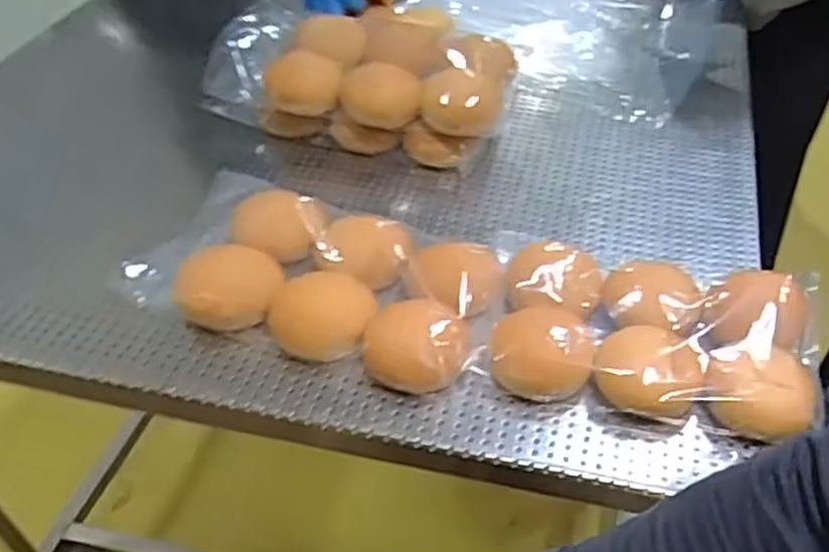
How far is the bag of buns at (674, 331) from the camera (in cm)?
71.3
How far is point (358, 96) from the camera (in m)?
0.942
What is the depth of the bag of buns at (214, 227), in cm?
75.4
